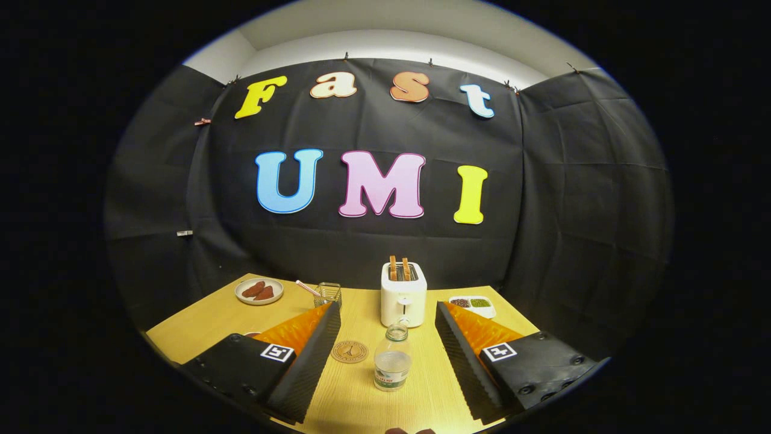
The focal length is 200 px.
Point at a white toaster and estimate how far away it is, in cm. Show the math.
Position in the image: (402, 293)
Edge pixels: (380, 294), (426, 294)
Apparent size = 426 - 380 = 46 px
Physical size ≈ 11.1 cm
Depth = focal length · physical size / apparent size = 200 · 11.1 / 46 = 48.3 cm
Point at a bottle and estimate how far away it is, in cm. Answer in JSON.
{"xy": [392, 353], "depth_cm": 22.4}
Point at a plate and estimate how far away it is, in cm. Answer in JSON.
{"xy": [250, 282], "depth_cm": 62.4}
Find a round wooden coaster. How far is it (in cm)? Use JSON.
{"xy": [349, 351], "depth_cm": 36.1}
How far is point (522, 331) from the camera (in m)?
0.389
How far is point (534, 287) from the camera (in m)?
0.713
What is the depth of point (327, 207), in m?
0.754
